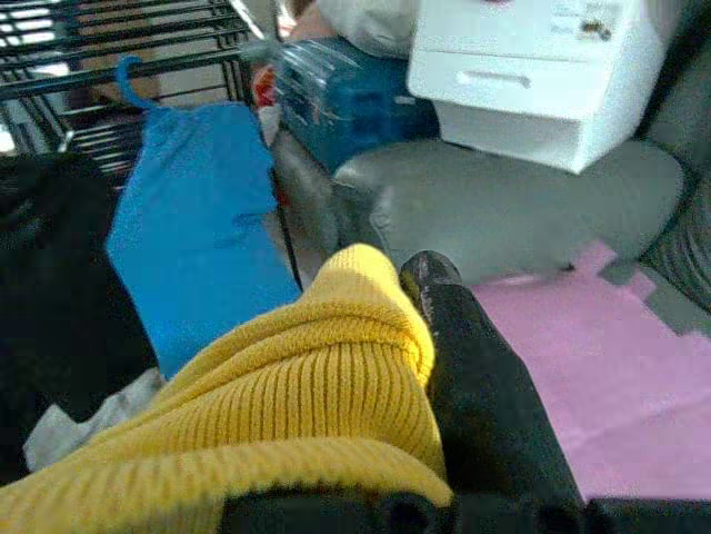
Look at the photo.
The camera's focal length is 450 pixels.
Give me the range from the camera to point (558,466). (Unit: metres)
Point (558,466) sits about 0.065 metres away.
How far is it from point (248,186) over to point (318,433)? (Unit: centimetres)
I get 73.3 centimetres.
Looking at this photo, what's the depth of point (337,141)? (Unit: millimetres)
About 965 millimetres.
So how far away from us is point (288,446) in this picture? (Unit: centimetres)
Approximately 6.2 centimetres.
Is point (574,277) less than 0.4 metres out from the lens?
Nope.
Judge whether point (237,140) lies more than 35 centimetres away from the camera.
Yep.
